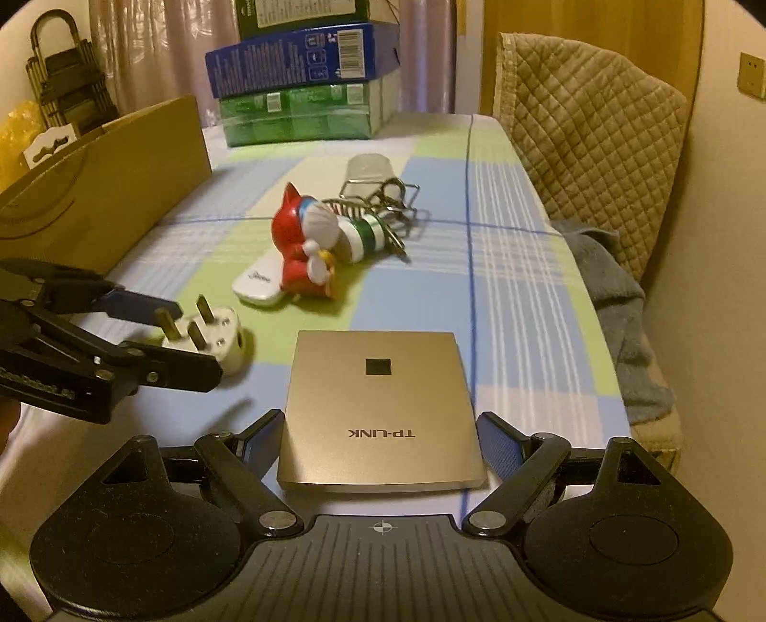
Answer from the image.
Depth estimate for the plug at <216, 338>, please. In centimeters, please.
The camera is 18.7 centimeters from the plug at <216, 338>.
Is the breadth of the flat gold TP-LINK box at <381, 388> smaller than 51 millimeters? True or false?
false
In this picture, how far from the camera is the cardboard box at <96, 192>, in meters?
The depth is 0.249 meters.
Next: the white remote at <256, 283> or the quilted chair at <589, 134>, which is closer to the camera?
The white remote is closest.
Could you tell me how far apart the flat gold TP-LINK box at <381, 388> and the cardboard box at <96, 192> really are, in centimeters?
Straight line: 33.7 centimeters.
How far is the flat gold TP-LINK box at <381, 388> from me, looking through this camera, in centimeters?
Roughly 15.0 centimeters from the viewpoint.
